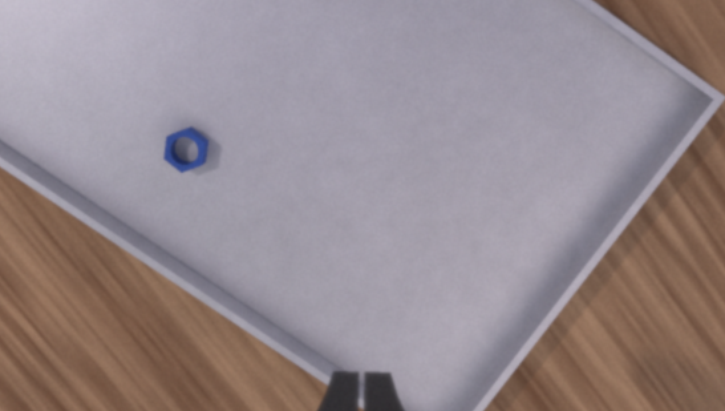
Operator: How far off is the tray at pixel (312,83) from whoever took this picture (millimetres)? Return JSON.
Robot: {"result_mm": 233}
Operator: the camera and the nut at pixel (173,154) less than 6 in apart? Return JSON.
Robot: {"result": false}
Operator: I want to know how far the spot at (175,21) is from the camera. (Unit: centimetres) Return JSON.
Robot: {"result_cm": 23.2}
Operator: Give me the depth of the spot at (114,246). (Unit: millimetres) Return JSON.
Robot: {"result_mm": 247}
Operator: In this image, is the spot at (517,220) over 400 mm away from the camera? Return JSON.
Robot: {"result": false}
